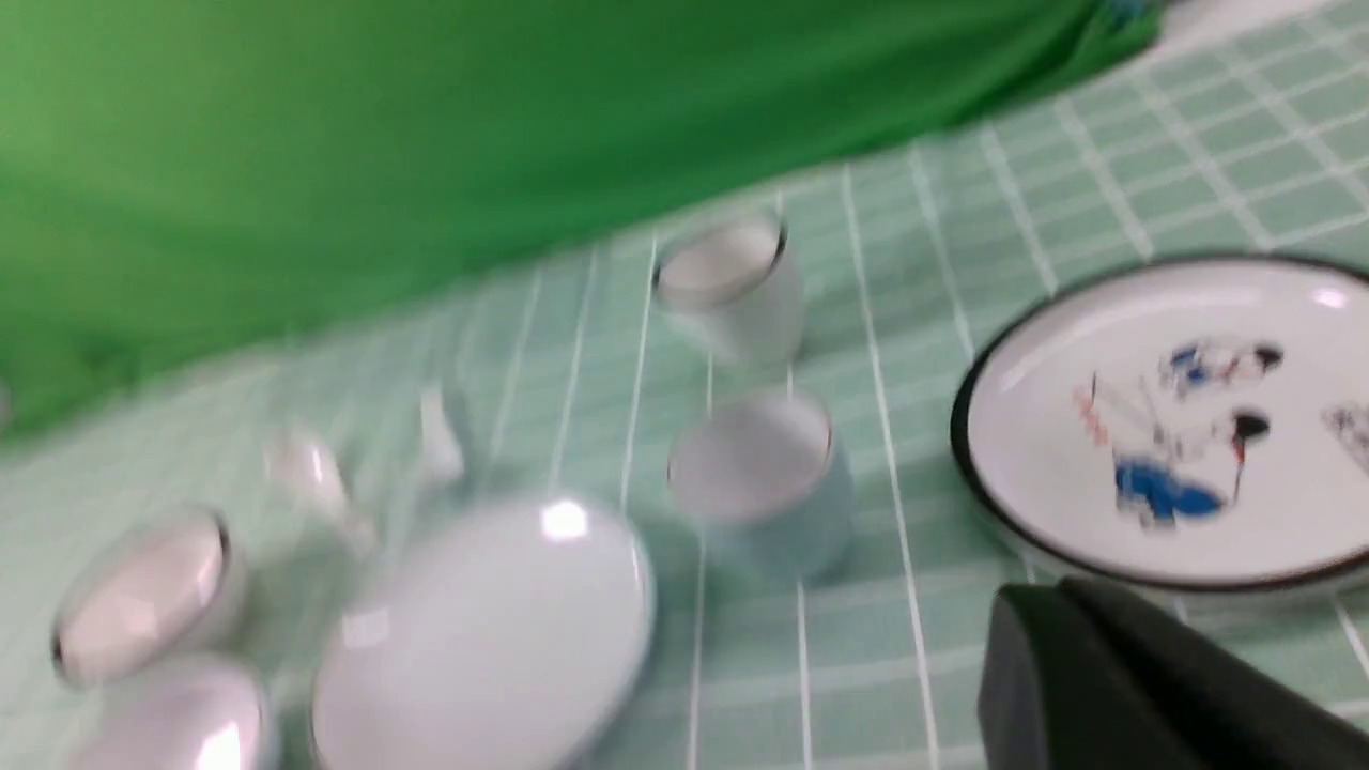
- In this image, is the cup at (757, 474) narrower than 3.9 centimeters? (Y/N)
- N
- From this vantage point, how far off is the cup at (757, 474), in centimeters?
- 44.4 centimeters
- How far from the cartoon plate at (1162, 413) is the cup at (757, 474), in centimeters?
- 17.3 centimeters
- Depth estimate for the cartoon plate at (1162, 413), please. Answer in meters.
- 0.405 meters
